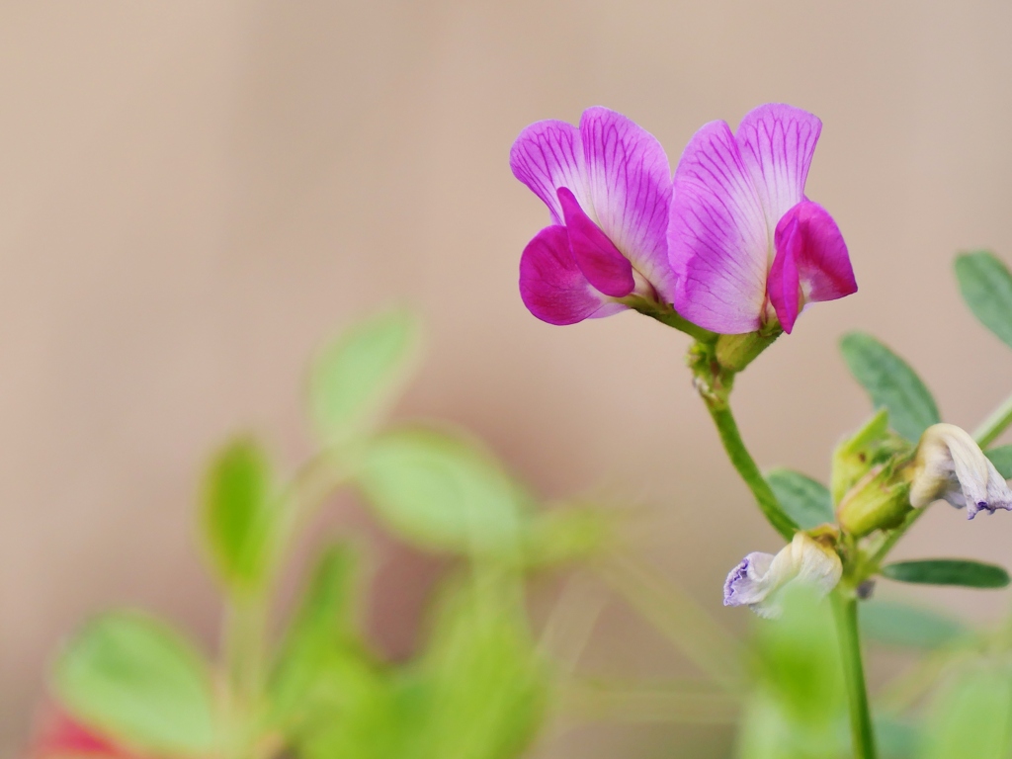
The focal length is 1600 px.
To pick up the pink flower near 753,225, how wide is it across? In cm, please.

1.3

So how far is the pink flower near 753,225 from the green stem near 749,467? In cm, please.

1.5

